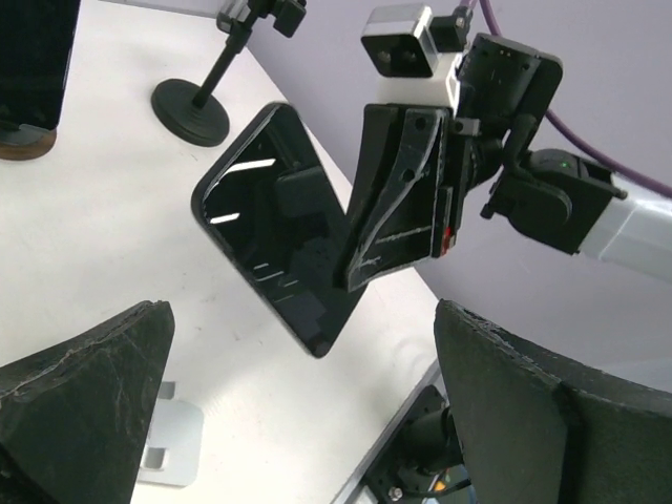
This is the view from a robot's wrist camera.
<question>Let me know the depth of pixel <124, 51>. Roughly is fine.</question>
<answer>0.59 metres.</answer>
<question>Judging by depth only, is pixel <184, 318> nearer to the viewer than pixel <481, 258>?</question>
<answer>Yep.</answer>
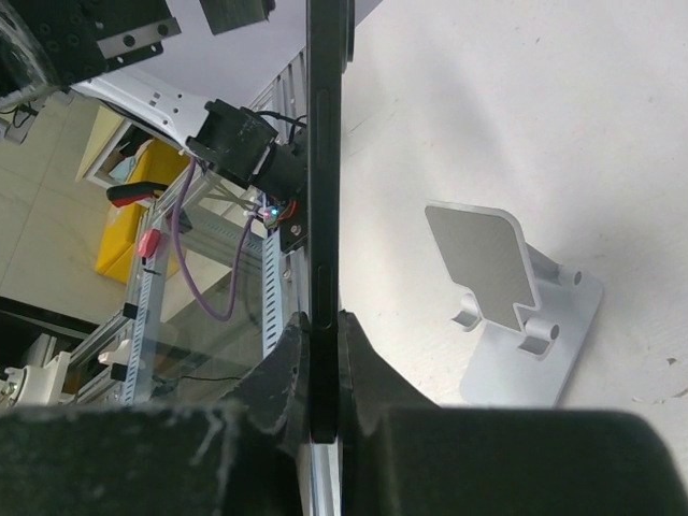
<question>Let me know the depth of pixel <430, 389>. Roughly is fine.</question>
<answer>0.37 metres.</answer>
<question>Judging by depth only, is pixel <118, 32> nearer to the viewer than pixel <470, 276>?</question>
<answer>Yep.</answer>
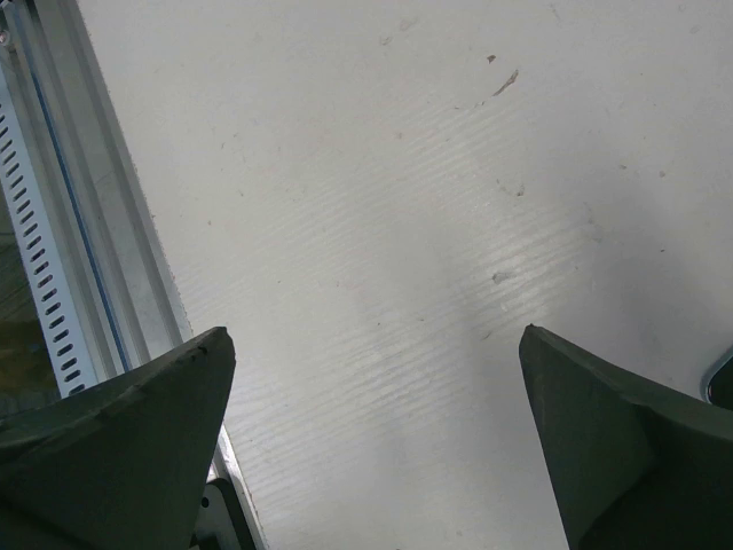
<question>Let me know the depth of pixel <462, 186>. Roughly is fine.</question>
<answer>0.26 metres.</answer>
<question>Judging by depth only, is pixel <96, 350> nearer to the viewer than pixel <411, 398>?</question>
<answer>Nope.</answer>
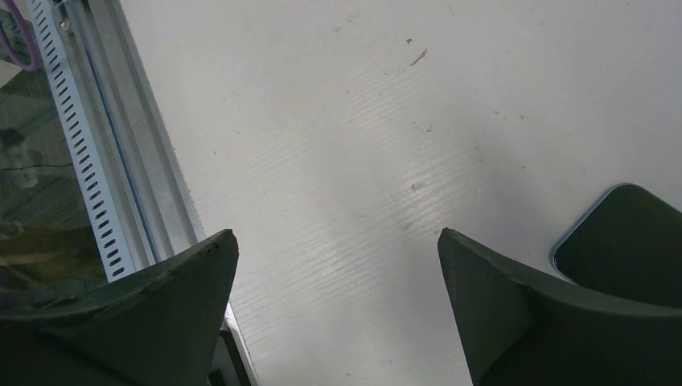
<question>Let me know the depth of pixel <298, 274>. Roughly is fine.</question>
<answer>0.29 metres.</answer>
